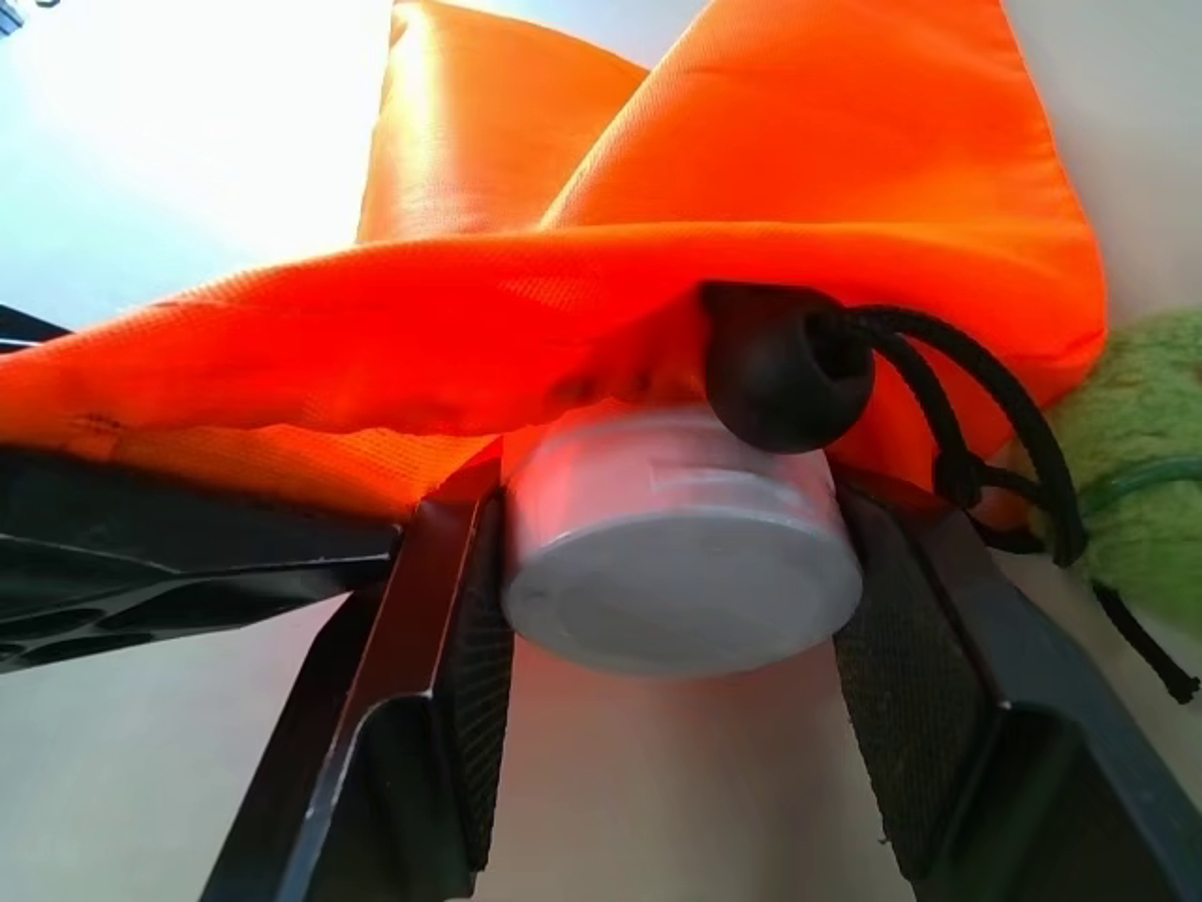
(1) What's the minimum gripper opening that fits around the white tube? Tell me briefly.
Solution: Looks like 34 millimeters.
